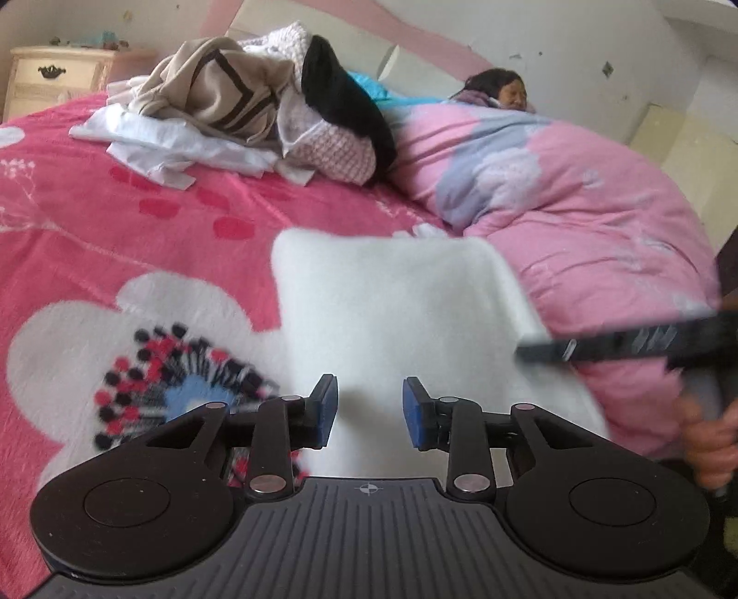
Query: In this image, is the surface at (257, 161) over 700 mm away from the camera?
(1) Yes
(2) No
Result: (2) No
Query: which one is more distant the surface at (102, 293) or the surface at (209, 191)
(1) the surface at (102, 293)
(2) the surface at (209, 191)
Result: (2) the surface at (209, 191)
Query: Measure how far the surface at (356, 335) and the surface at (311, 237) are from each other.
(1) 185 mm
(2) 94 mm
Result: (2) 94 mm
